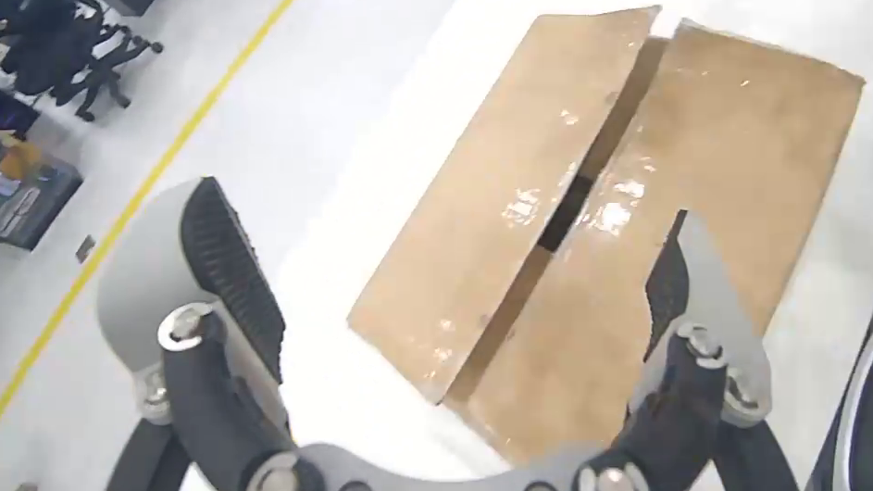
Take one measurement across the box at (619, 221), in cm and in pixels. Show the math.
Real span: about 31.2 cm
Endpoints: (484, 436), (735, 38)
Span in pixels = sqrt((735 - 484)^2 + (436 - 38)^2) = 471 px
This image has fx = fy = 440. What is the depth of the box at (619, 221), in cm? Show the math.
Distance from the camera = focal length * real span / span in pixels = 440 * 31.2 / 471 = 29.1 cm
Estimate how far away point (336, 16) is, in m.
2.02
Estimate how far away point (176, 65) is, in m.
2.52
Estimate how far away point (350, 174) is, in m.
0.64
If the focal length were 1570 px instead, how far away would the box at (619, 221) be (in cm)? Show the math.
Distance from the camera = focal length * real span / span in pixels = 1570 * 31.2 / 471 = 104.0 cm
